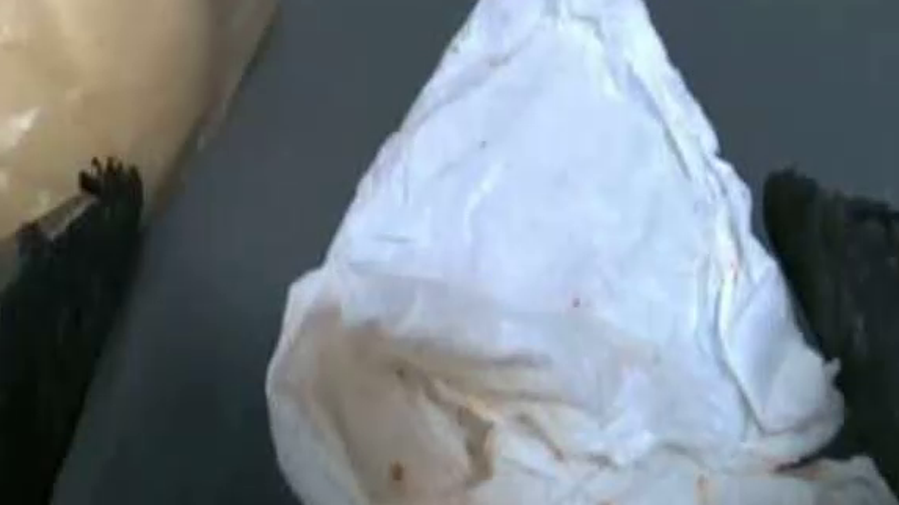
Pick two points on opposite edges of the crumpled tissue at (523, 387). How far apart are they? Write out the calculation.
Actual size ≈ 6.8 cm
Opposite edges: (297, 496), (778, 265)
Size in pixels = √((778 - 297)² + (496 - 265)²) = 534 px
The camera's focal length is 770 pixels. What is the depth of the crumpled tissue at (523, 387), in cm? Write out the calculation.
Distance from the camera = focal length · actual size / size in pixels = 770 · 6.8 / 534 = 9.8 cm
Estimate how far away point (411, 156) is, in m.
0.114
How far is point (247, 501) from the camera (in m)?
0.108
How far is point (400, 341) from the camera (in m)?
0.095
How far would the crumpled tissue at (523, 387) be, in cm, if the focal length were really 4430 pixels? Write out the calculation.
Distance from the camera = focal length · actual size / size in pixels = 4430 · 6.8 / 534 = 56.4 cm
